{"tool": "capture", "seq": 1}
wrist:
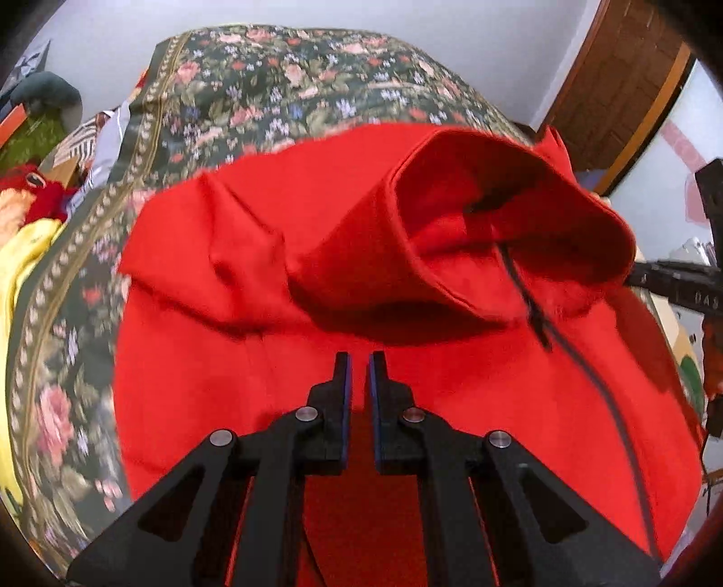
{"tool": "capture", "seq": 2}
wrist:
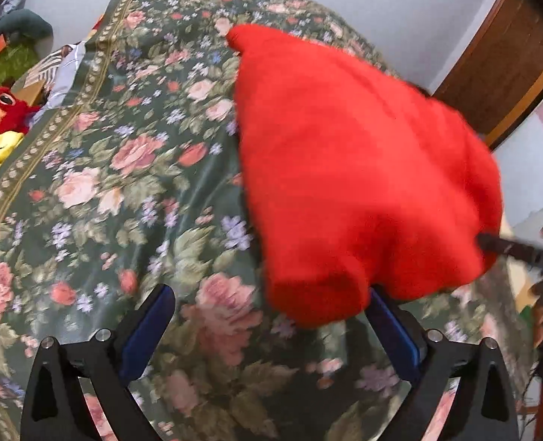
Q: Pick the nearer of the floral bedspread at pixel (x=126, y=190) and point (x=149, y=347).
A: point (x=149, y=347)
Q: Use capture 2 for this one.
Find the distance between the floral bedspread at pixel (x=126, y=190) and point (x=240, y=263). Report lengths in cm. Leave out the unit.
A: 13
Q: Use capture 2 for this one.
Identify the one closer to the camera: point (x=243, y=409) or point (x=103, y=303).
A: point (x=243, y=409)
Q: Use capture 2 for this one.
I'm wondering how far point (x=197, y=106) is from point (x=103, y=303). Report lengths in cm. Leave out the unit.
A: 23
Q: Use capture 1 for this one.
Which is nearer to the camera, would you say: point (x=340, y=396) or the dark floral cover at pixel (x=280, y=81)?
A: point (x=340, y=396)
